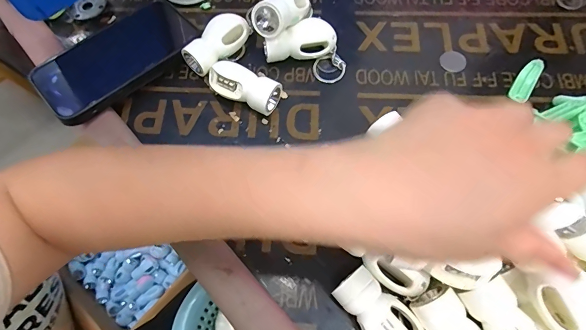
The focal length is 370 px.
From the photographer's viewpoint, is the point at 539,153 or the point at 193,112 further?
the point at 193,112

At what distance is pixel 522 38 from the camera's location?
363 mm

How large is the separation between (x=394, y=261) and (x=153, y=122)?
232 millimetres

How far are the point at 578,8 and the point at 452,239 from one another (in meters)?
0.339

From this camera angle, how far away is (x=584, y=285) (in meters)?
0.233

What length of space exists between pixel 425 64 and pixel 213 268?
26.3 cm

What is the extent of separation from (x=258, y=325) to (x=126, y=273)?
28.23 inches

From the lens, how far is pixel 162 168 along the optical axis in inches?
8.16

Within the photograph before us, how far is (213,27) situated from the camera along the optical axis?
13.12 inches

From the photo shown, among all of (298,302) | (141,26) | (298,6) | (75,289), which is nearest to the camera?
(298,302)

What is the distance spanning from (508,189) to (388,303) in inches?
4.52

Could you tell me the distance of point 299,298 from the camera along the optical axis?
0.886 feet

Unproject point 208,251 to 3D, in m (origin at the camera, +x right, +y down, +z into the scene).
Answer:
(-0.063, 0.064, 0.265)

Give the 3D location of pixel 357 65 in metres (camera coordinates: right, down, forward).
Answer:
(0.059, -0.094, 0.348)

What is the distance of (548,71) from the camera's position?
0.348m

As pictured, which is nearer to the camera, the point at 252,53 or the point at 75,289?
the point at 252,53

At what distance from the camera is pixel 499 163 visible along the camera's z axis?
17.6 centimetres

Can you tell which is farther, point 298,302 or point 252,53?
point 252,53

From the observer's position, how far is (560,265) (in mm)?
193

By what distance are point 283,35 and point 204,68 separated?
77mm

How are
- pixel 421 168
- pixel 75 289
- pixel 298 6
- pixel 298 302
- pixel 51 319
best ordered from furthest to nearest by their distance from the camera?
pixel 75 289, pixel 51 319, pixel 298 6, pixel 298 302, pixel 421 168

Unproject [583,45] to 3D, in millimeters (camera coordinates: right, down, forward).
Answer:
(267, -111, 360)

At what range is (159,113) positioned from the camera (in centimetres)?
32.6
